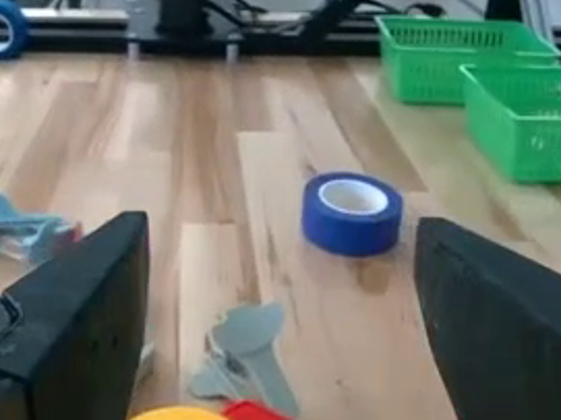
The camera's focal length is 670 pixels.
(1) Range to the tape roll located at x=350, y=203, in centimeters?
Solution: approx. 42.6 cm
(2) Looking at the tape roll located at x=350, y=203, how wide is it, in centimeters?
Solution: approx. 6.0 cm
